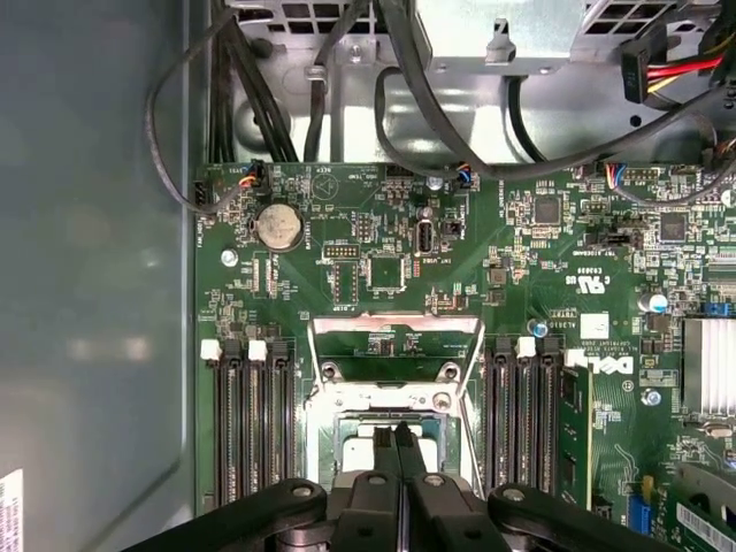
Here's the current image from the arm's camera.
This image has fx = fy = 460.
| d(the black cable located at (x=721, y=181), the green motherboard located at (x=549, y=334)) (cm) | 10 |
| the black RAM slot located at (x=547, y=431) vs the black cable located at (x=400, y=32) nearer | black cable |
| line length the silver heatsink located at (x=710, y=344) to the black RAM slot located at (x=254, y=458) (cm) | 21 |
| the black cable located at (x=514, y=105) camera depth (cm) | 21 |
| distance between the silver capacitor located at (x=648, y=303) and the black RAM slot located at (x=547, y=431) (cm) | 7 |
